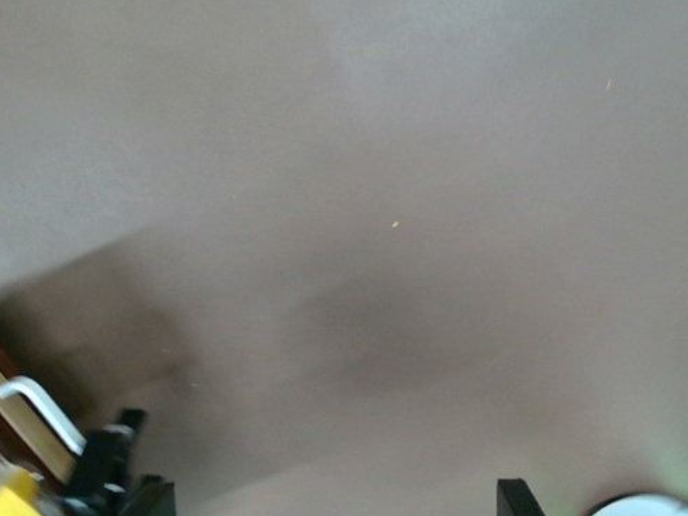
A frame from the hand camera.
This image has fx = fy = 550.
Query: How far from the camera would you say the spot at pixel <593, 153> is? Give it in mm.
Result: 536 millimetres, roughly.
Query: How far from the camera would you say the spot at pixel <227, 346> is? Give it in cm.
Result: Maybe 64.2 centimetres.
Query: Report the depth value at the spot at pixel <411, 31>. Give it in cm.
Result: It's about 51.8 centimetres away.
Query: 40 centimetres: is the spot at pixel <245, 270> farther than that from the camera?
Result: yes
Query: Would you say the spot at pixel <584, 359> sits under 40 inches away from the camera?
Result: yes
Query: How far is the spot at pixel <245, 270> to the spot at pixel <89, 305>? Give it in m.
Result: ~0.192 metres
